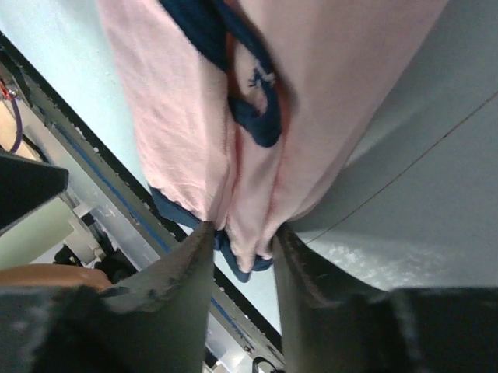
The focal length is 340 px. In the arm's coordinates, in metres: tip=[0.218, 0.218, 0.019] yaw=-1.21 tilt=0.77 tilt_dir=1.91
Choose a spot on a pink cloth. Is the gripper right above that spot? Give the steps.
Pink cloth: at (344, 44)
Going straight down, the gripper lands at: (243, 226)
Offset right in the image ≈ 0.031 m
Offset up in the image ≈ 0.095 m
Image right, in the arm's axes = (cos(yaw), sin(yaw)) = (cos(-1.21), sin(-1.21)) = (0.353, -0.936)
Image up, in the arm's axes = (-sin(yaw), cos(yaw)) = (0.936, 0.353)
Move = offset right × image right + offset up × image up = 0.031 × (0.353, -0.936) + 0.095 × (0.936, 0.353) = (0.100, 0.005) m
New position = tip + move = (0.218, 0.218) + (0.100, 0.005) = (0.318, 0.223) m
Distance to move = √(0.100² + 0.005²) = 0.100 m
Lined up (within 0.02 m)? 0.100 ≥ 0.02, so no
